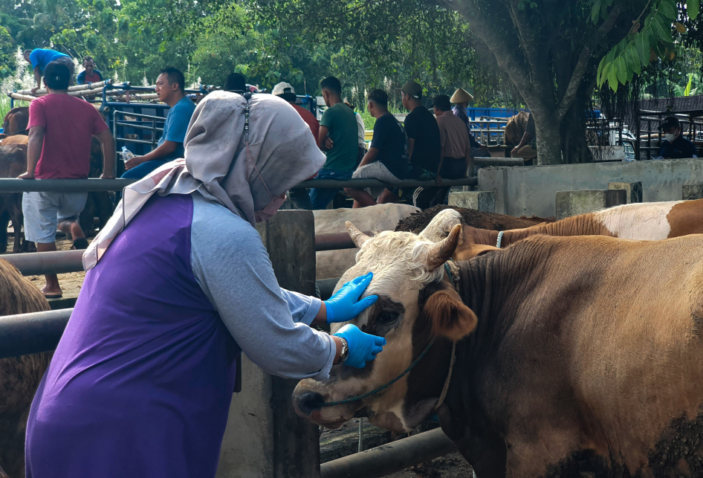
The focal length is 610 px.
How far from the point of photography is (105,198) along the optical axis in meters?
7.98

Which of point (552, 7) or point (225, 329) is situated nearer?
point (225, 329)

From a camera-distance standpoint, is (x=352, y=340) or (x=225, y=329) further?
(x=352, y=340)

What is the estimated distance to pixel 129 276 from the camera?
1610 mm

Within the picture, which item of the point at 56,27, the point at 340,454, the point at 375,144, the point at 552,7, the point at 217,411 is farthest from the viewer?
the point at 56,27

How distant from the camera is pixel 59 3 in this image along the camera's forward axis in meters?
24.1

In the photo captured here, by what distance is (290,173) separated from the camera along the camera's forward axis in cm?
186

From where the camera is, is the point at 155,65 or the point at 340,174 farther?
the point at 155,65

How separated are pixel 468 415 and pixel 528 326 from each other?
0.48m

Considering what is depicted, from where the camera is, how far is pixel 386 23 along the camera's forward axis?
378 inches

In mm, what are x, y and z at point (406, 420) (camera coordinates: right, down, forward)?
(231, 767, 2572)

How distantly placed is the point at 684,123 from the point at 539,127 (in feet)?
16.3

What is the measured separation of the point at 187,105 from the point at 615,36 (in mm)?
6117

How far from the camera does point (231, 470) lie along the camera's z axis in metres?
2.54

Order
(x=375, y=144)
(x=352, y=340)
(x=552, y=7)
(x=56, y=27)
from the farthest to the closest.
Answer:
(x=56, y=27), (x=552, y=7), (x=375, y=144), (x=352, y=340)

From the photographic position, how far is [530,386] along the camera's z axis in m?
2.38

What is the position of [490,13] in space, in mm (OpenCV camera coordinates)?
(1925, -3121, 8406)

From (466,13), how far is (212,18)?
6.06 m

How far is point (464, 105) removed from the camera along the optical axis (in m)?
10.6

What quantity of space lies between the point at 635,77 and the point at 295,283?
841 centimetres

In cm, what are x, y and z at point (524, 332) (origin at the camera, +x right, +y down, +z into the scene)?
(70, 38, 248)

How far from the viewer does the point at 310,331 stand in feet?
5.86

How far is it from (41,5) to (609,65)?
24.7 m
